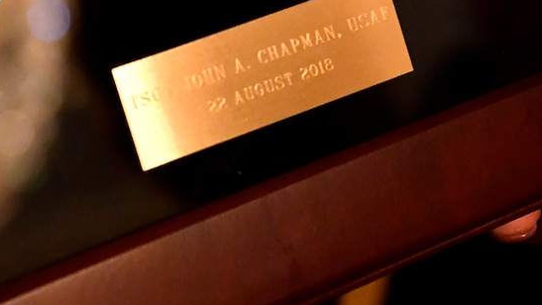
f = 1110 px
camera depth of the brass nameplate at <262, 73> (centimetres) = 30.2
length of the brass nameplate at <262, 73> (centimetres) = 7.8
